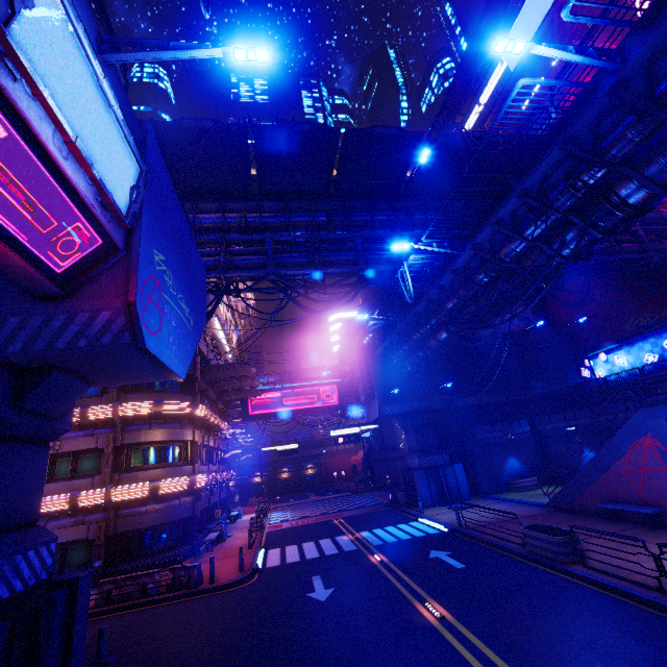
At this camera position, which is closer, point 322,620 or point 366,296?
point 322,620

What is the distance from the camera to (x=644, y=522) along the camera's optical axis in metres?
14.6

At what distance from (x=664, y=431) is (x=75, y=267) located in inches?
807

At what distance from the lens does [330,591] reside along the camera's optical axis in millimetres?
12750

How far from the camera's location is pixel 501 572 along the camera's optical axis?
12.1 metres

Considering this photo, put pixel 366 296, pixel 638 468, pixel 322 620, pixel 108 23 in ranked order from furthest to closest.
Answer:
1. pixel 366 296
2. pixel 638 468
3. pixel 322 620
4. pixel 108 23

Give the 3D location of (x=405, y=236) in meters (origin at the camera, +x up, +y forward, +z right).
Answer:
(5.80, 19.84, 4.31)

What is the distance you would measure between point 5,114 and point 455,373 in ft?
101

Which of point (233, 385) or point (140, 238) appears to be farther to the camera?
point (233, 385)

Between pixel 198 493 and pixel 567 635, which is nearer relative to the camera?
pixel 567 635

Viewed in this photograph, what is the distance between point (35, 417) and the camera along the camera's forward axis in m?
7.99

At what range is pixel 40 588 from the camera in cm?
759

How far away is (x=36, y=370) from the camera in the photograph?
25.2 ft

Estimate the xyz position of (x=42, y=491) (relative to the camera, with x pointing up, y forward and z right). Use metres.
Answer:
(-3.95, 8.35, -7.29)

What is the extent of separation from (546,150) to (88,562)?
28.2 meters

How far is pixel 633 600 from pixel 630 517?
823cm

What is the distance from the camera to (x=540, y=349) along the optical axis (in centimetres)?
3156

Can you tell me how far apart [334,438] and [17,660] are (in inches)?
1020

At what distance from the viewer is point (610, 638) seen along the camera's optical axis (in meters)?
7.66

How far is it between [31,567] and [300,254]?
51.4ft

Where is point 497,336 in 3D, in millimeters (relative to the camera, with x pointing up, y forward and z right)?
(-254, 32562, 16027)

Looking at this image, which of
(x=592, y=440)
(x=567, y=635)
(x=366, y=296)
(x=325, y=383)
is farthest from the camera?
(x=325, y=383)

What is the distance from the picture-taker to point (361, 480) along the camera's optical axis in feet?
179
